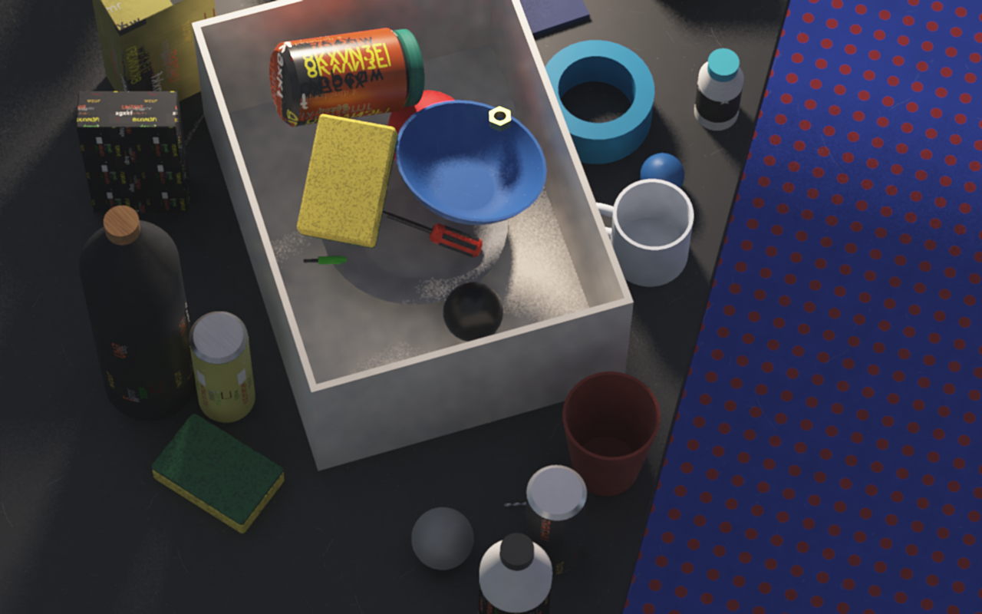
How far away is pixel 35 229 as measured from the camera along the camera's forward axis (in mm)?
3075

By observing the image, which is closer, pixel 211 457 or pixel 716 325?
pixel 211 457

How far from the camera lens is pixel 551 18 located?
125.34 inches

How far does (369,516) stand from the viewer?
294.4 centimetres

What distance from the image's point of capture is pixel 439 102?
9.924ft

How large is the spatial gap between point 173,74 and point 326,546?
0.499m

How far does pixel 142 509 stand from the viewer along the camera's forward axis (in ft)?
9.660

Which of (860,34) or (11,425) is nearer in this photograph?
(11,425)

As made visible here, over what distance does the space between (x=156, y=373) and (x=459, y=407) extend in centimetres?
27.9

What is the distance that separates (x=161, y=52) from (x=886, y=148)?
4.299ft

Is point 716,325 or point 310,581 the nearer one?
point 310,581

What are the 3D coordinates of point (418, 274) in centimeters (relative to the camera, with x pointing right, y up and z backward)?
(-6.9, 3.1, -305.1)

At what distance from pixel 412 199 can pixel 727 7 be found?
0.387 metres

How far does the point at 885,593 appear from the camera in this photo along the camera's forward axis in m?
3.795

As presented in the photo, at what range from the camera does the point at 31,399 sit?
9.822 ft

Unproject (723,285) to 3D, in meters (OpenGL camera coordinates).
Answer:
(0.290, 0.026, -3.979)

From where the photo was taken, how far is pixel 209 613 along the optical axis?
2899 millimetres
